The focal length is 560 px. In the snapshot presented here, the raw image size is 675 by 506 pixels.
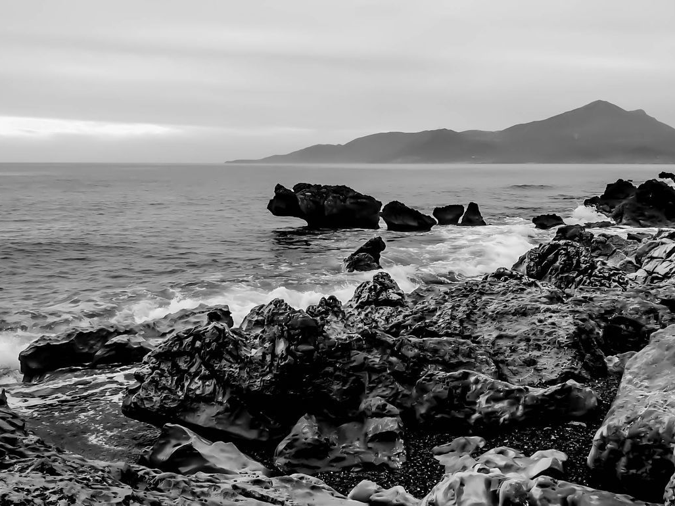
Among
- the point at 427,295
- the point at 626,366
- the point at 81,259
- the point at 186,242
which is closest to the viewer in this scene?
the point at 626,366

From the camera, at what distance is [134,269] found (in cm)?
2389

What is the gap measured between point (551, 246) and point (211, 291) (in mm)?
11345

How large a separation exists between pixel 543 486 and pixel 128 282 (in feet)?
62.9

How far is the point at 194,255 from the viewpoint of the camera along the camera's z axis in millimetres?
27778

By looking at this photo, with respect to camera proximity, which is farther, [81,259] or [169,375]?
[81,259]

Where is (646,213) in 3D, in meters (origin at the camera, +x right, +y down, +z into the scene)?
(20.02, -2.58, 36.39)

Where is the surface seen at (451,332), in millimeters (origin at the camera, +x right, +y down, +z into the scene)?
(2025, 1405, 9893)

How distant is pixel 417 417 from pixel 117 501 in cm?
415

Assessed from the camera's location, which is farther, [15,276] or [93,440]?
[15,276]

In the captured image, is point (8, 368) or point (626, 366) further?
point (8, 368)

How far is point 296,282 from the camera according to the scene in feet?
68.5

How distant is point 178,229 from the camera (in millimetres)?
39043

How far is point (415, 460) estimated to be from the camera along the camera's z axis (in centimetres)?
655

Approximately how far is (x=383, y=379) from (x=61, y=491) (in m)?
4.49

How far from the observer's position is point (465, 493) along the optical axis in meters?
4.69

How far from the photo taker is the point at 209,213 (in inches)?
2006

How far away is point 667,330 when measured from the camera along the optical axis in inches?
269

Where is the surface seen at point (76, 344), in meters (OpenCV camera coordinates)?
(-5.36, 1.88, 11.34)

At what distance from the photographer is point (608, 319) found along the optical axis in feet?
32.6

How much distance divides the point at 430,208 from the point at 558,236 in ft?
108

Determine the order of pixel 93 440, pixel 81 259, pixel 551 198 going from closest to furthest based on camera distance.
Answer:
1. pixel 93 440
2. pixel 81 259
3. pixel 551 198

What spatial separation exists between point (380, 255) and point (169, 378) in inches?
711
